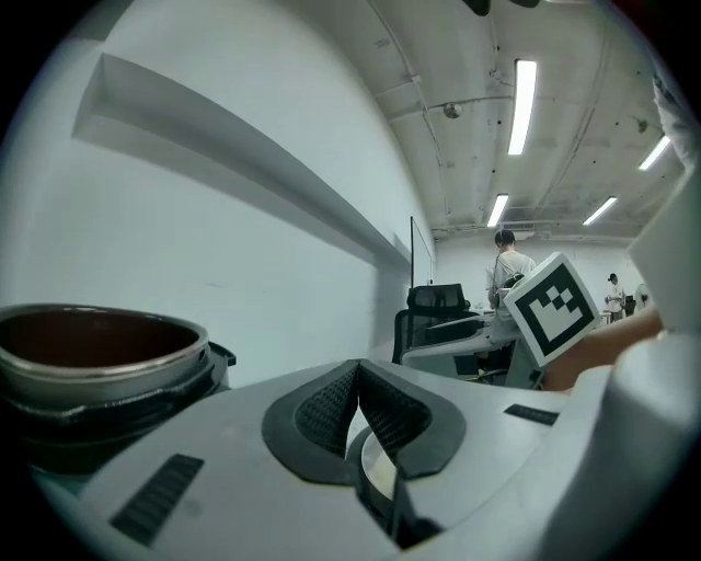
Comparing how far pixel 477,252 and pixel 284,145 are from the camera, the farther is pixel 477,252.
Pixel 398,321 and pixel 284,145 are 40 inches apart.
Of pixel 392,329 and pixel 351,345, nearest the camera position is pixel 351,345.
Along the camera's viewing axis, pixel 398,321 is 39 inches out.
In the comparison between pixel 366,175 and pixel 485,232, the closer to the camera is pixel 366,175.
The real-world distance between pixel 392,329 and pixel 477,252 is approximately 154 inches.
